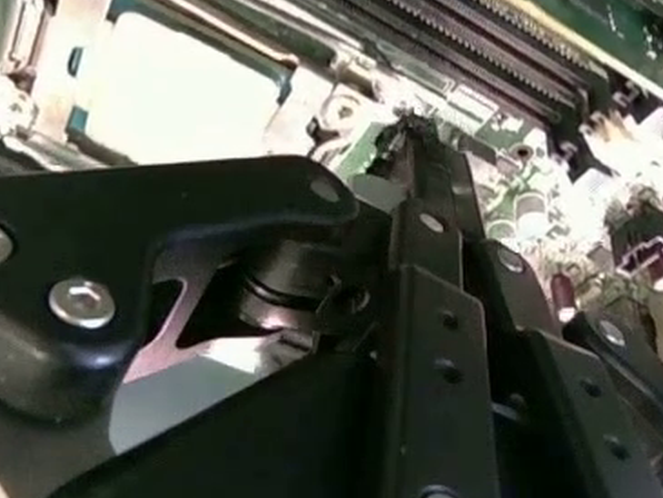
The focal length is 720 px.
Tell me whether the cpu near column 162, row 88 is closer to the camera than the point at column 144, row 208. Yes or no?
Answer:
no
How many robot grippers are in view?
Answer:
one
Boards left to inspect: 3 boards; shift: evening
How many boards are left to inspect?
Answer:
3 boards
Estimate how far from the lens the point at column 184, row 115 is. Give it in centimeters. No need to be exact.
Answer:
~17 centimeters
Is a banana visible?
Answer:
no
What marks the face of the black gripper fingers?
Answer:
small round holes
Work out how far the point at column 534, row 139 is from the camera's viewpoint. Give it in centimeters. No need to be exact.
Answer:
~17 centimeters
